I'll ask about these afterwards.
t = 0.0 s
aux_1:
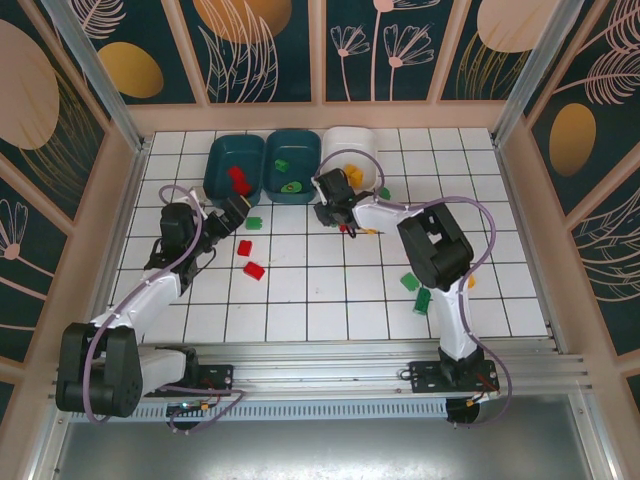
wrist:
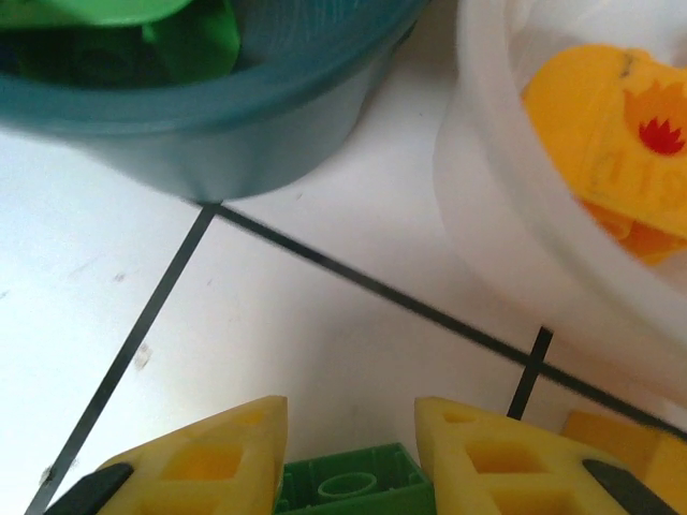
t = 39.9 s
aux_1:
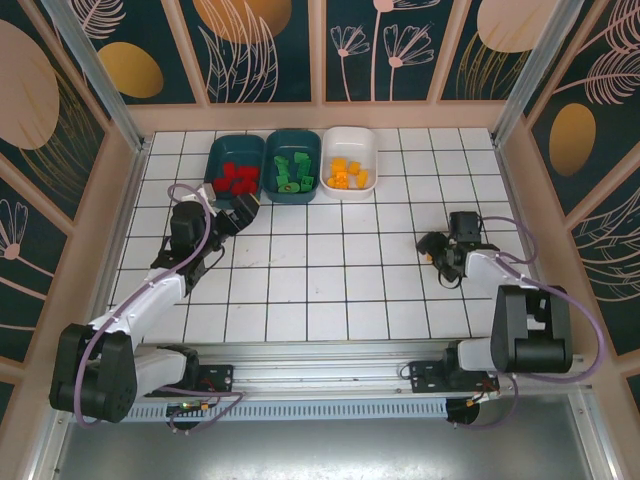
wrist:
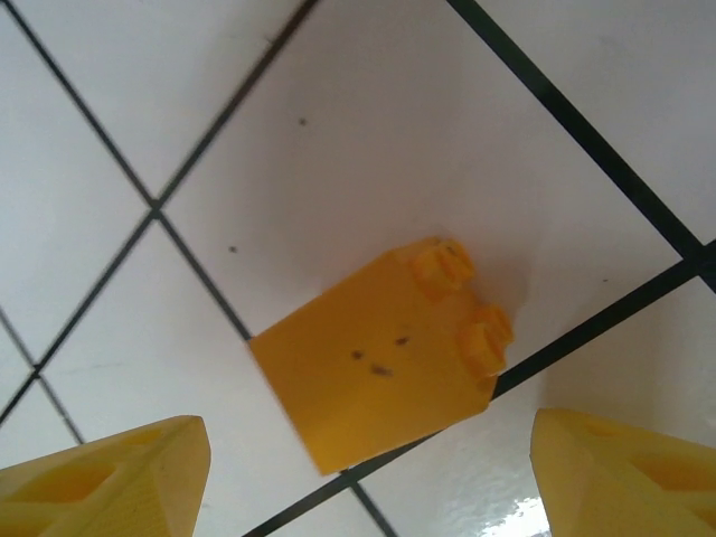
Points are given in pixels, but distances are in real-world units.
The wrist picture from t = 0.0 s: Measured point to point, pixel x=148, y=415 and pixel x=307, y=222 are 6.5 centimetres apart.
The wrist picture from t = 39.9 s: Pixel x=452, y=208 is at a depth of 10.1 centimetres.
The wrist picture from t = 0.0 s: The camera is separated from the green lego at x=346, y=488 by 8.1 centimetres.
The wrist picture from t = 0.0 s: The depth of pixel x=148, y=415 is 10.8 centimetres.
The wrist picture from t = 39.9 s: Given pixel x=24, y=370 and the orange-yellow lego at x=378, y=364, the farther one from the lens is pixel x=24, y=370.
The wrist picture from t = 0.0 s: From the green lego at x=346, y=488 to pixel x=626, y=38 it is 15.6 centimetres.
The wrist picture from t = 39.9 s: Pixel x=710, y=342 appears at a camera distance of 8.5 centimetres.
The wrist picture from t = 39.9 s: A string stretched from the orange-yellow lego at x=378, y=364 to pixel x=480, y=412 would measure 2.0 centimetres.
